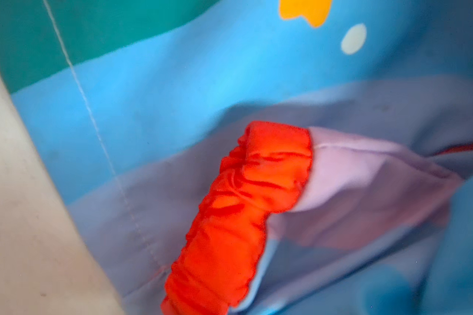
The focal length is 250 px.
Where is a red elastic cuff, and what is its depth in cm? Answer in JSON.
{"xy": [236, 223], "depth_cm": 7.9}
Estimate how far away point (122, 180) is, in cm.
8.7
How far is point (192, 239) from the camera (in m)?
0.082
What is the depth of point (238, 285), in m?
0.077
